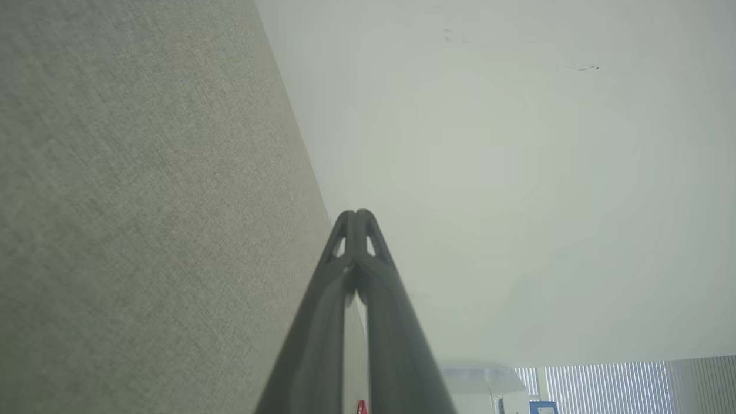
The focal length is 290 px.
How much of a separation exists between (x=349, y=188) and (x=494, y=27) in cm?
43.1

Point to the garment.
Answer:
(362, 410)

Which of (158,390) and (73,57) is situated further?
(158,390)

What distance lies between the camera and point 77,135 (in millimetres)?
122

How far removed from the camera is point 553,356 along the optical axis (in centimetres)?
100.1

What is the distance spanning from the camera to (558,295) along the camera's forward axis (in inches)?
34.51

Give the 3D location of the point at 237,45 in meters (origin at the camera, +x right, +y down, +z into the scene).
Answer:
(-0.122, -0.151, 0.258)

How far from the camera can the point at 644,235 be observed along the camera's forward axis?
722mm

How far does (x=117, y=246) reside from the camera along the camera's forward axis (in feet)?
0.45

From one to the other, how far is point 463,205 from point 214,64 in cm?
61.0

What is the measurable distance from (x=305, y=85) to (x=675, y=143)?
0.78 metres

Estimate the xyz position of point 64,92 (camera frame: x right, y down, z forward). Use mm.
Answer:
(-134, -50, 117)

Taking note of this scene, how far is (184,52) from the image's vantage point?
189 mm

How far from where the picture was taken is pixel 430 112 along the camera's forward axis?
57.4cm

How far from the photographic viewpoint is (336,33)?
49.7 centimetres

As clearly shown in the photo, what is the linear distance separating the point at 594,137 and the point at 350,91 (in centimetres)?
51.0

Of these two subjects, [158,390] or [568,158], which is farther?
[568,158]

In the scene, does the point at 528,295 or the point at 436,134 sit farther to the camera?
the point at 528,295
